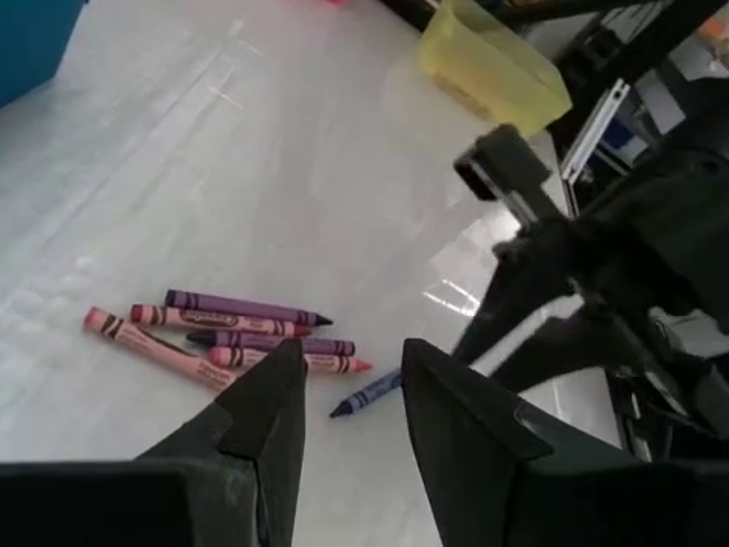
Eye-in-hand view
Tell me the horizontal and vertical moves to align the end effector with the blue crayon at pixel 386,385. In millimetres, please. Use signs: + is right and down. (32, 90)
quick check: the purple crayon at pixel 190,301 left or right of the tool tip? left
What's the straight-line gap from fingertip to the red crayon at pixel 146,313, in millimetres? 134
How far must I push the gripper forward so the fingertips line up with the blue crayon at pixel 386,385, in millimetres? 136
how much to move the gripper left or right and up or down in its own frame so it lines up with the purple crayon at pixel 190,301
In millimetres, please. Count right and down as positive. (-65, 32)
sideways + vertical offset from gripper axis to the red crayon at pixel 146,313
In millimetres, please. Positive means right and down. (-81, 32)
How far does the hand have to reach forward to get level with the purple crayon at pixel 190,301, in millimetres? 115
